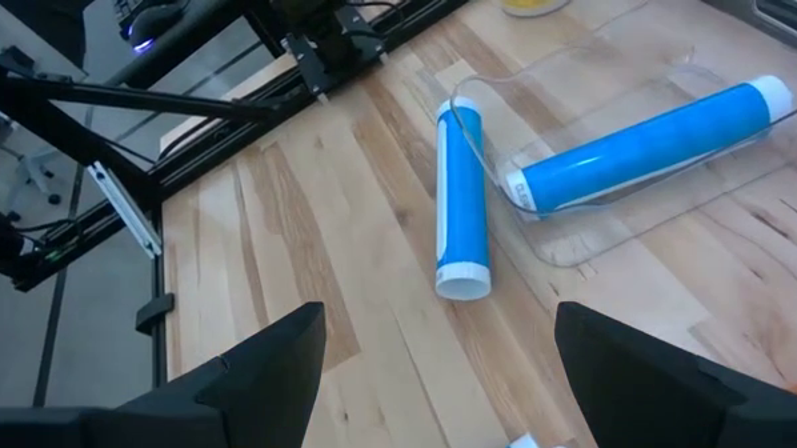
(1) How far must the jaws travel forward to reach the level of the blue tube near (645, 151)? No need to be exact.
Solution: roughly 26 cm
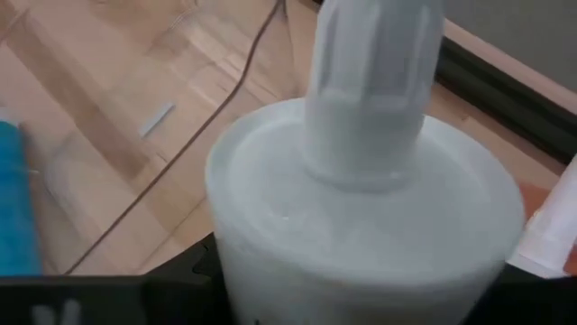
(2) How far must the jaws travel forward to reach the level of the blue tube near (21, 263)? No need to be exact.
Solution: roughly 9 cm
